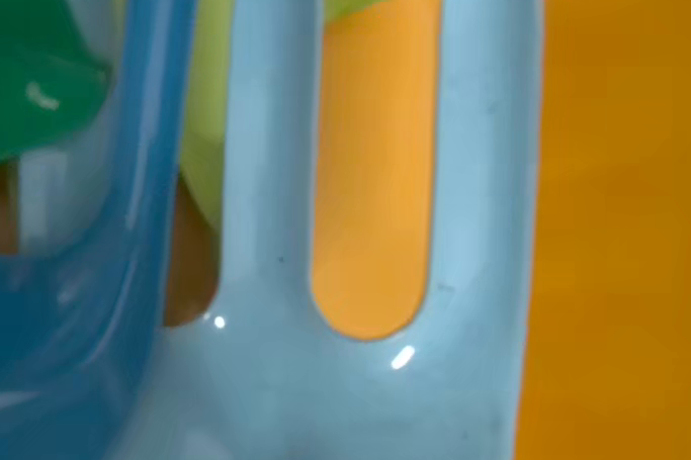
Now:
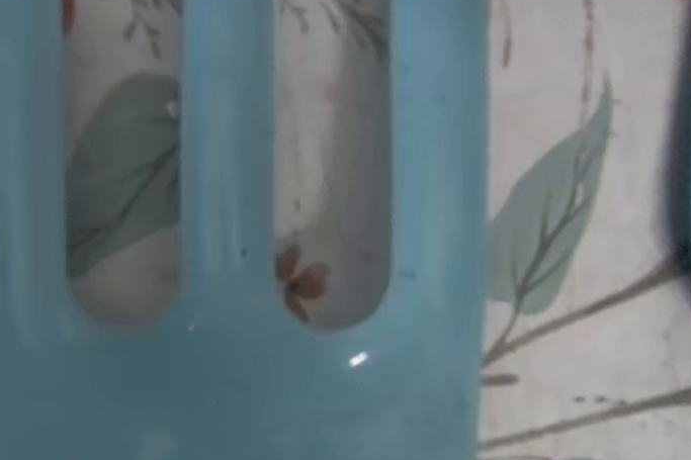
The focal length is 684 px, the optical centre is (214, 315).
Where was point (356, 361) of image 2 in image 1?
moved
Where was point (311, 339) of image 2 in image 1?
moved
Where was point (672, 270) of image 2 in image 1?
out of view
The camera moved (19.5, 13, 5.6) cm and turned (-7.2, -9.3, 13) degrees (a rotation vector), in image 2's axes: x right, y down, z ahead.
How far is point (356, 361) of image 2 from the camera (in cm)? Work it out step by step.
Match in image 1: it moved, so can't triangulate
Depth by eye ≈ 9.1 cm
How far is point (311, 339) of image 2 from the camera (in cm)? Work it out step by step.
Match in image 1: it moved, so can't triangulate
Depth by eye ≈ 9.0 cm
